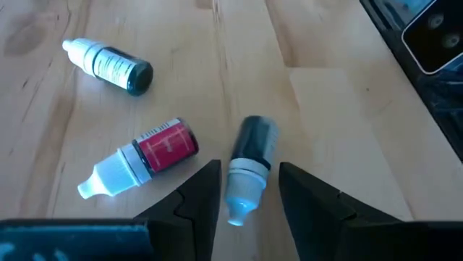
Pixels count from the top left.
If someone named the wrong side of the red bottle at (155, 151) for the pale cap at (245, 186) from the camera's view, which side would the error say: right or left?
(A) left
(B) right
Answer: A
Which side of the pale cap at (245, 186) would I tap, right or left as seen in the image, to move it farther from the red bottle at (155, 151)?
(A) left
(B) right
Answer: A
